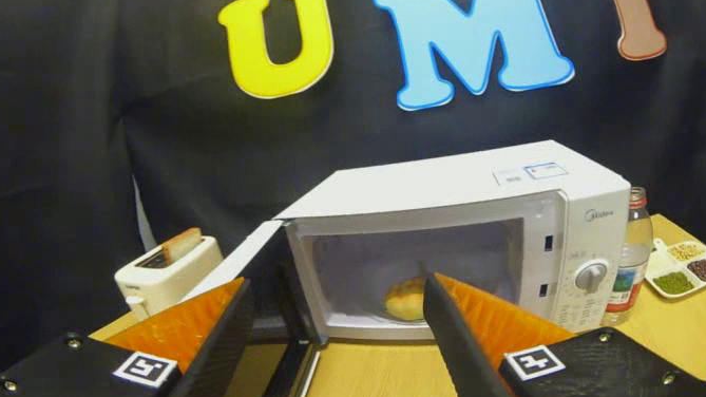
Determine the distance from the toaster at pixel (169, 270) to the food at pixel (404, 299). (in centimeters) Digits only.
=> 34.7
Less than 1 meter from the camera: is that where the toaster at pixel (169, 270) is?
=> yes
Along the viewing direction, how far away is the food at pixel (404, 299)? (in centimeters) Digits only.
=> 42.3
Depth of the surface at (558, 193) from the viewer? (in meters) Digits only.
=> 0.296
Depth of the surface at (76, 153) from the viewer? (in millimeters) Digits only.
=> 699
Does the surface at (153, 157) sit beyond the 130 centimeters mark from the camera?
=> no
